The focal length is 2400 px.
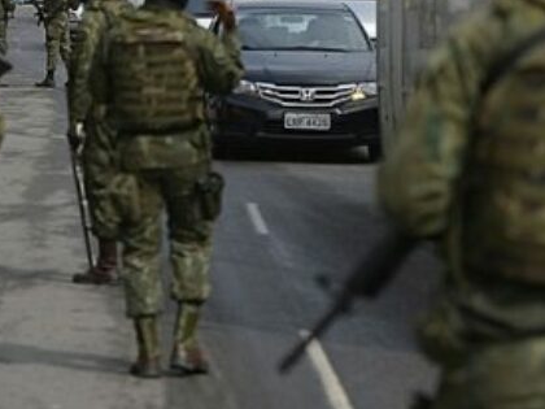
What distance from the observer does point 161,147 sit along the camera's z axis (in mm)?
10237

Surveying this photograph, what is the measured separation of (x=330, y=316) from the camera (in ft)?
15.8

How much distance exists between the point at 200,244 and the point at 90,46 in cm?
310

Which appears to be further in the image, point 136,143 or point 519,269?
point 136,143

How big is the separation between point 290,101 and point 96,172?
9.24m

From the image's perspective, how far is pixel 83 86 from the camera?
13.3m

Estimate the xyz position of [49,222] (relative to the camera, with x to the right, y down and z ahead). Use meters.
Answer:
(-1.59, 0.13, 17.09)

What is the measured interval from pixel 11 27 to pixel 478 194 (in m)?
55.9

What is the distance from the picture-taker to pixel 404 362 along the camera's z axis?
11181mm

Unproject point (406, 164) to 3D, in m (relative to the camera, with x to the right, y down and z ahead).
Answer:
(0.26, -0.08, 4.64)

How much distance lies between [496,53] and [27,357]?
6.67 meters

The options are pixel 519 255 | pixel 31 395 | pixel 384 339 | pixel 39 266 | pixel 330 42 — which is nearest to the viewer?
pixel 519 255

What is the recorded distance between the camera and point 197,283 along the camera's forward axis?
33.9 ft

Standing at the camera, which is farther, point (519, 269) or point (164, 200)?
point (164, 200)

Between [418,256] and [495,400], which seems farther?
[418,256]

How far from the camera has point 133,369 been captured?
1063 centimetres

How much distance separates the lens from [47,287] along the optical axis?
13.7 m

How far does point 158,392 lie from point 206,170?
0.98 metres

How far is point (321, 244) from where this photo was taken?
630 inches

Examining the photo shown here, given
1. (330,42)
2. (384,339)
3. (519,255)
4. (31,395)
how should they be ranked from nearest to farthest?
(519,255) < (31,395) < (384,339) < (330,42)

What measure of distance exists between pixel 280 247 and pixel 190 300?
5.46 metres

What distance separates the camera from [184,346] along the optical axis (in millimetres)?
10503

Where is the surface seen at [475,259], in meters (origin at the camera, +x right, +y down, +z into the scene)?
(0.40, 0.11, 4.78)
